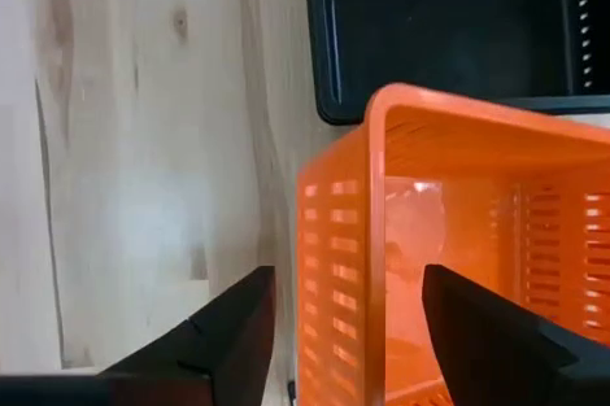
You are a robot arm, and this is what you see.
lateral delta fingertips to the orange basket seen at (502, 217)
(Unit: cm) Use signs: + is right.
8.2
Looking down the gripper's axis, how far ahead of the tips is the orange basket, in cm?
10.7
